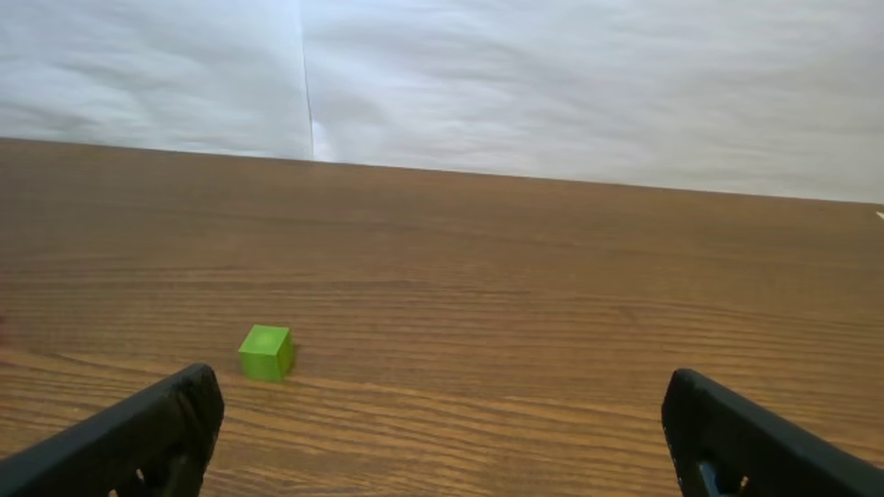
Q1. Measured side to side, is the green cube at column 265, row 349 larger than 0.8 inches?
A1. yes

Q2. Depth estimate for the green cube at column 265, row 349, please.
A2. 11.9 inches

